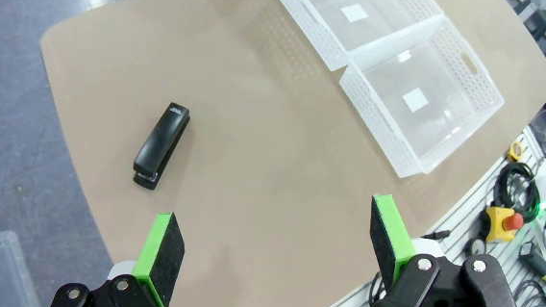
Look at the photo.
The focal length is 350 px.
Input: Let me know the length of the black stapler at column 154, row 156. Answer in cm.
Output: I'd put the black stapler at column 154, row 156 at 12.0 centimeters.
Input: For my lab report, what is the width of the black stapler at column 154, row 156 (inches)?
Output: Around 1.4 inches across.
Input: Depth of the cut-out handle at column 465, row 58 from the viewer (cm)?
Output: That's 59.0 centimeters.
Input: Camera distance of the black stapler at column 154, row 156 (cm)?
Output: The black stapler at column 154, row 156 sits about 42.2 centimeters away.
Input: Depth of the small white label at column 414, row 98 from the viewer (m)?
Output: About 0.592 meters.
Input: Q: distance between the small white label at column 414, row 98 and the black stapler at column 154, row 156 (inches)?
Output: About 18.5 inches apart.
